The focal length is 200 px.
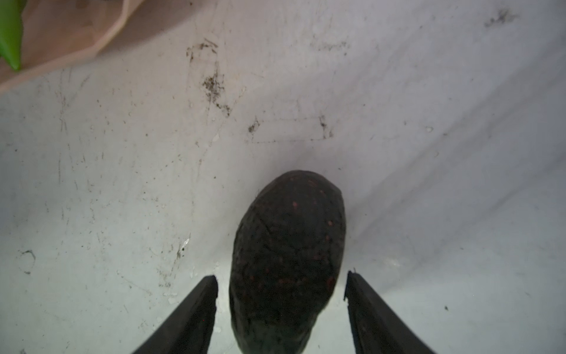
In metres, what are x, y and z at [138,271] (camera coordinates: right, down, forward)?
(-0.105, 0.068, 0.148)

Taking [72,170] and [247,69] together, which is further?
[72,170]

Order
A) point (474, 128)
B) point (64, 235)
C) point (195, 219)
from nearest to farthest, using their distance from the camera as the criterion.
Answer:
1. point (474, 128)
2. point (195, 219)
3. point (64, 235)

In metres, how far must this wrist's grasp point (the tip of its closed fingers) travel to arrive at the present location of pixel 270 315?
0.01

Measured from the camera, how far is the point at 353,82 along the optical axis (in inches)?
4.44

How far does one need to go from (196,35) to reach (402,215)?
0.534ft

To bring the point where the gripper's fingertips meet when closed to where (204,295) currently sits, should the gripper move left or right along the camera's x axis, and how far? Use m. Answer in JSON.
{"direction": "left", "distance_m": 0.031}

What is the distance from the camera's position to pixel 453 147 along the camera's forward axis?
0.11m

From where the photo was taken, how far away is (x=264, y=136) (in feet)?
0.41

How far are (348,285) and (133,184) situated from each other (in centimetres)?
15.4

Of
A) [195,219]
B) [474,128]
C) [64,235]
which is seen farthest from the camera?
[64,235]

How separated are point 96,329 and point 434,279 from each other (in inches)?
9.68

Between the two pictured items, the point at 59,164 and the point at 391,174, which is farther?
the point at 59,164

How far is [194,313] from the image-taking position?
0.07 metres

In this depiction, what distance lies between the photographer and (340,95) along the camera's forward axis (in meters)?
0.11

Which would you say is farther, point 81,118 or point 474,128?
point 81,118

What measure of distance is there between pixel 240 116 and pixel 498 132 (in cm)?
14.0

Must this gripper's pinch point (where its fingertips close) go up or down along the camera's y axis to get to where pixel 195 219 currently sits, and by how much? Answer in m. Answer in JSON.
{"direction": "up", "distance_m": 0.021}

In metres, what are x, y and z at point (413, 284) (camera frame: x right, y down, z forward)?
(0.077, 0.059, 0.114)

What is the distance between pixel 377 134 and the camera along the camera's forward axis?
112 millimetres

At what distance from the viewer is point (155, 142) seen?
0.14 metres

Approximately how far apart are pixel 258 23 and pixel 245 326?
150mm

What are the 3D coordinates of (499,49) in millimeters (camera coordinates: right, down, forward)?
(111, -58, 100)

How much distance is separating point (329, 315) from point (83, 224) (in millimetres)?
193

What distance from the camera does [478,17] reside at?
0.10 meters

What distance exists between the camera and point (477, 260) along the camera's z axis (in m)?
0.11

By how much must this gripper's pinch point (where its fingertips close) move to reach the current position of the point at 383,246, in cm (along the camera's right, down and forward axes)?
(6.0, -1.1, 2.0)
